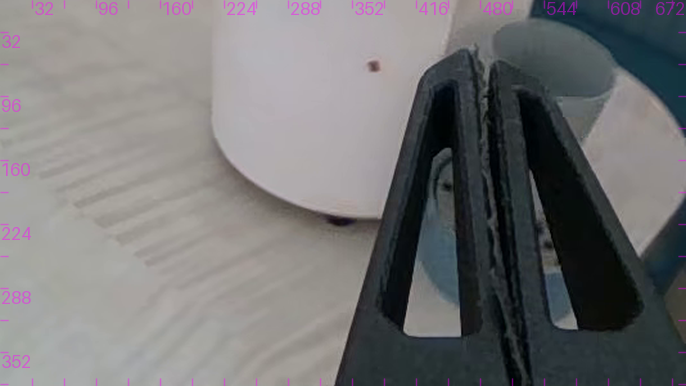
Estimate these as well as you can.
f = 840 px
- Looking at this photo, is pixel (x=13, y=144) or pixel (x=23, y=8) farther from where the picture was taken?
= pixel (x=23, y=8)
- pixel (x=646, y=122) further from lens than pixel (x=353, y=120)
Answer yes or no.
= Yes.
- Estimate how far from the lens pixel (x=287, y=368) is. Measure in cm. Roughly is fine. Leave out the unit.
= 49
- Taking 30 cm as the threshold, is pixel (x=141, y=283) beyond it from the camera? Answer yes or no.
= Yes.
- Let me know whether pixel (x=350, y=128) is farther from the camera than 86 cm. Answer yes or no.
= No.
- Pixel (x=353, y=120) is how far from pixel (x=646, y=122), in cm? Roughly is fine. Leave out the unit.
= 30
